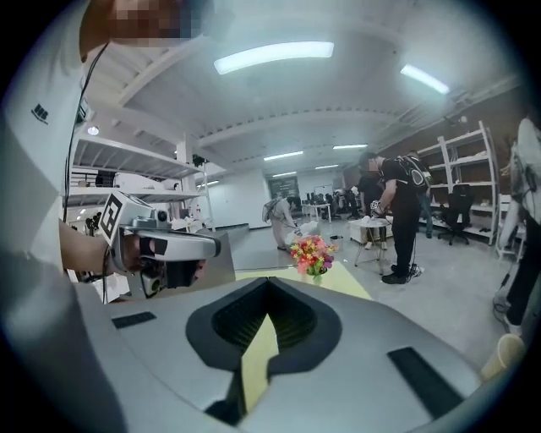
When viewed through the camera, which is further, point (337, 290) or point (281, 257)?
point (281, 257)

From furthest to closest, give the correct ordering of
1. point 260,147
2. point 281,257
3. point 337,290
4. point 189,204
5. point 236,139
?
point 260,147, point 236,139, point 281,257, point 189,204, point 337,290

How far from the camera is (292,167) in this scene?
5179mm

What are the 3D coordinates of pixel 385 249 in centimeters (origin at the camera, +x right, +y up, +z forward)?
(217.4, -64.2, 184.5)

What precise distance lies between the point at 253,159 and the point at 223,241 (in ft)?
15.869

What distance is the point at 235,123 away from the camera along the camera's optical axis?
2412 millimetres

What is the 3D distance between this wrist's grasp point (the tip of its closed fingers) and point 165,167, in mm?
2189

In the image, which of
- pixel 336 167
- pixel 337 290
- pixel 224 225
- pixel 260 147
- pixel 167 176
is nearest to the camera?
pixel 337 290

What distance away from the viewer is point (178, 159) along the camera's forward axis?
7.259 ft

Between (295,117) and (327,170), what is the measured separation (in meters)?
3.293

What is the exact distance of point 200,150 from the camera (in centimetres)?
282.8

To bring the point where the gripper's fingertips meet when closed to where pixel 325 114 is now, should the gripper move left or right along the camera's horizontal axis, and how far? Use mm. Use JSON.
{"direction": "right", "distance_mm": 1263}

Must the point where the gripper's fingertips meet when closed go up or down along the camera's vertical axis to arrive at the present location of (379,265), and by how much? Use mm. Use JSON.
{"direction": "down", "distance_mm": 710}

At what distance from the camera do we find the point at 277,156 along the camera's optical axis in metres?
3.797

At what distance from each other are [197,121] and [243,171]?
3.415m

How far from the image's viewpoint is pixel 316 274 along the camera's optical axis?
38.6 cm

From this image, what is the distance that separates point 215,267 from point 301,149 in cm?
495.2

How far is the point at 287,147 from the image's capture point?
4136 mm

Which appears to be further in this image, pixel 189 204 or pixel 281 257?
pixel 281 257

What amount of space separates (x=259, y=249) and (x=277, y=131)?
3.210m

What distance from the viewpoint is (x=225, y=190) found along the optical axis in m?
5.681

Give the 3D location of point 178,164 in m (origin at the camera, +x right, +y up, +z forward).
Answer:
(-1.281, 0.716, 1.515)

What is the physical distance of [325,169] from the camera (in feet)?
16.444

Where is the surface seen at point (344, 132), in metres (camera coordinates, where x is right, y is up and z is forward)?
(2.309, 2.524, 3.144)

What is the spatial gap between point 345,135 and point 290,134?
1.887 m

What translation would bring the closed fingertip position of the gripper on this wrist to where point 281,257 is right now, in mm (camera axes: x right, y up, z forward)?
(267, -865, 2532)
